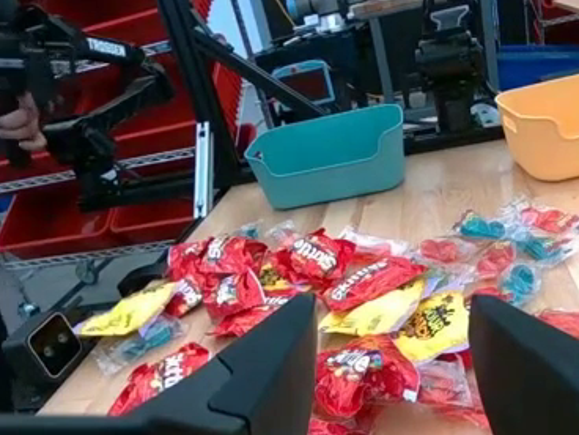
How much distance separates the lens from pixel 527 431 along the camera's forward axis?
2.97 inches

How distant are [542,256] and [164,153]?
4.437 feet

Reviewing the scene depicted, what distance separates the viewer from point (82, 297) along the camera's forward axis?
2440mm

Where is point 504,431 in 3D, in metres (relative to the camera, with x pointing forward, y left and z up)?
(0.084, -0.037, -0.037)

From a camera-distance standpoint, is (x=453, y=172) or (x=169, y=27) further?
(x=169, y=27)

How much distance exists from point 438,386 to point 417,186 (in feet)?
1.165

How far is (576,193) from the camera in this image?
0.492 meters

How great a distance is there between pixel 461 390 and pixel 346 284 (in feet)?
0.516

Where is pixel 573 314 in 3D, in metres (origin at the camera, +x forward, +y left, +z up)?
(0.325, -0.193, -0.066)

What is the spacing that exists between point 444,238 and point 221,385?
0.426 m

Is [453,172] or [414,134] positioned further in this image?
[414,134]

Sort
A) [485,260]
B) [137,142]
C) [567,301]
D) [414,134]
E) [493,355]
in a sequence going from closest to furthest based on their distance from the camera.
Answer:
[493,355] < [567,301] < [485,260] < [414,134] < [137,142]

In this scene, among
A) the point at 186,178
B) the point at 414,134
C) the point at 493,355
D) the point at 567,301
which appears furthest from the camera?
the point at 186,178

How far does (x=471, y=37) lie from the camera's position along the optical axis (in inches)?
26.04

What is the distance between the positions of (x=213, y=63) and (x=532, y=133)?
1.481ft

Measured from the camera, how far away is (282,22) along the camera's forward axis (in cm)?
287.5

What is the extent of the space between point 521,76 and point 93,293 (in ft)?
7.618

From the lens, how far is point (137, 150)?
161.6cm

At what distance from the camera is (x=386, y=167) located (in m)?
0.613

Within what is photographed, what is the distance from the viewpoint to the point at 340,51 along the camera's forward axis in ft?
7.996

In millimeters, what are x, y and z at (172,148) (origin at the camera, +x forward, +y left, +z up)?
(1597, 349, 207)

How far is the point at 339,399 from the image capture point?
0.283 metres

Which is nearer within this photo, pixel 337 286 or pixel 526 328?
pixel 526 328
